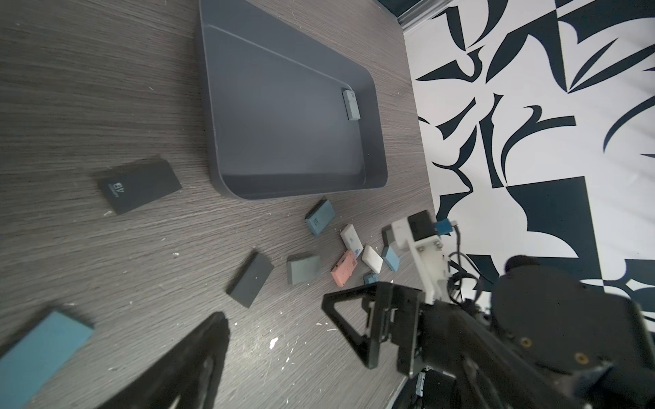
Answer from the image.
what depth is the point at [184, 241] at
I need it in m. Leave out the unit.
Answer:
0.199
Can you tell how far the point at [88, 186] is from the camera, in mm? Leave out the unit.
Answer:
162
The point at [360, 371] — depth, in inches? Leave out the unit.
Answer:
13.4
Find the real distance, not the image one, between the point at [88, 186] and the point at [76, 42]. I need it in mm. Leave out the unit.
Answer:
100
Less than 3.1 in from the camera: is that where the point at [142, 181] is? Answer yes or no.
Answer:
no
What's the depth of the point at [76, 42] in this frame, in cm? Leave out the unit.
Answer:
16.6
